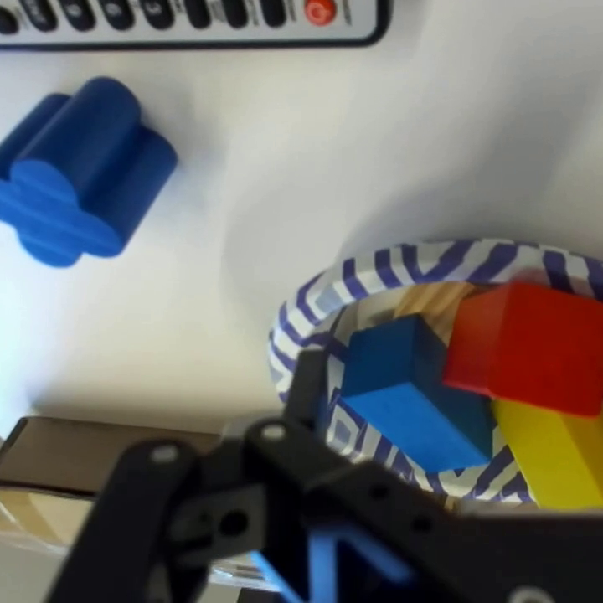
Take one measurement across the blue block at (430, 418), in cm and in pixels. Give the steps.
Real span: about 6.3 cm
Edges: (359, 331), (470, 467)
Span in pixels = sqrt((470 - 359)^2 + (467 - 331)^2) = 176 px
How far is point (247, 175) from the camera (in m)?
0.20
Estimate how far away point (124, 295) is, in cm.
25.4
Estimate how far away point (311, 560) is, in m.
0.10
